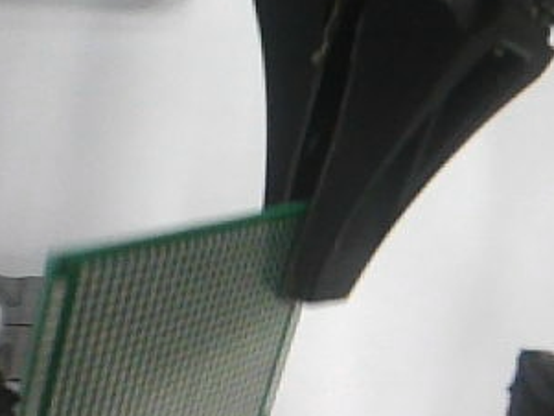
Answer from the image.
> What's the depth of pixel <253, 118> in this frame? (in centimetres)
about 36.1 centimetres
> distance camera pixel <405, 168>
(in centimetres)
about 19.0 centimetres
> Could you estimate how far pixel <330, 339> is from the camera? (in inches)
about 12.7 inches
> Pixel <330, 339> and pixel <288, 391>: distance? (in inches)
about 0.9 inches
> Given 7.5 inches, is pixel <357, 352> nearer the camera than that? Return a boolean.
false
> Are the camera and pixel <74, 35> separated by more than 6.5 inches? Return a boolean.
true
